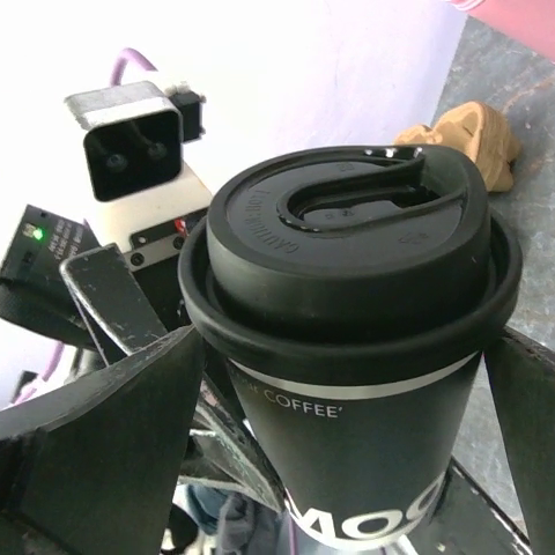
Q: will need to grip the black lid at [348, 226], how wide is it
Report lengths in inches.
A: Close to 2.4 inches.
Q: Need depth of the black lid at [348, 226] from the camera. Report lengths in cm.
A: That's 11.1 centimeters.
